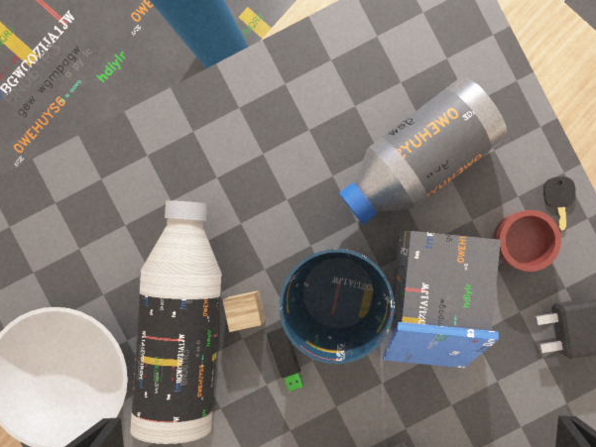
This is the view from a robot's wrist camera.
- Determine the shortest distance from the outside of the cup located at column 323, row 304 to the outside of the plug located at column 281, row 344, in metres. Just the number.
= 0.020
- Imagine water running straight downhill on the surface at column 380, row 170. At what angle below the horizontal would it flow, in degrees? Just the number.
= 37
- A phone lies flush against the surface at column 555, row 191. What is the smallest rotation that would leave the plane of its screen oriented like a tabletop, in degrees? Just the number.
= 0
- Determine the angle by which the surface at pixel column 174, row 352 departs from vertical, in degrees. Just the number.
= 78
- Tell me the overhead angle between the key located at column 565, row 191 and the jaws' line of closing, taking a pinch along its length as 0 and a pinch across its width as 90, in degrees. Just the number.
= 86
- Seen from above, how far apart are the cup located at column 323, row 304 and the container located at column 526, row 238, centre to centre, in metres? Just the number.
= 0.152
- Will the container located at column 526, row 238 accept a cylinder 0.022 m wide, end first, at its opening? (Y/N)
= Y
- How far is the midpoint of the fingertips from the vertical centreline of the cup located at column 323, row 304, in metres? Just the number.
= 0.009
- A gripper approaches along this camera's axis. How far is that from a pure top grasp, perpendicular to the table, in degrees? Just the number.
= 5
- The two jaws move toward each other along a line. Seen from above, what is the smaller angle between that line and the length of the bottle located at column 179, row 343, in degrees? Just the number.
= 86
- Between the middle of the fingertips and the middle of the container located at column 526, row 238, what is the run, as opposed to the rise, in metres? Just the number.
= 0.146
